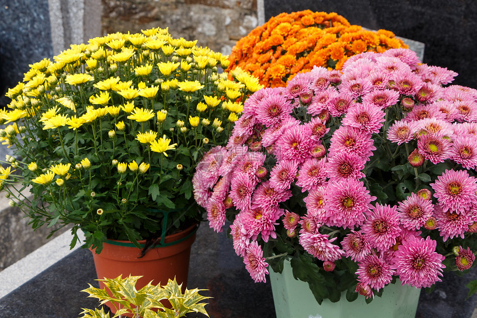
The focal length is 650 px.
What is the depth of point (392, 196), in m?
1.060
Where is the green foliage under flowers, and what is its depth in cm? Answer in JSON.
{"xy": [145, 299], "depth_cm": 98.5}
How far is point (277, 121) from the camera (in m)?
1.114
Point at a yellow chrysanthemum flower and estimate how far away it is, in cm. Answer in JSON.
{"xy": [162, 145], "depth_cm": 109.9}
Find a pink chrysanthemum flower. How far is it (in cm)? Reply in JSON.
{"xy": [418, 262], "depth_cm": 97.7}
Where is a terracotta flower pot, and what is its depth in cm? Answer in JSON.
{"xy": [150, 262], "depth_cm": 128.9}
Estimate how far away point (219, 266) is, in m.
1.582
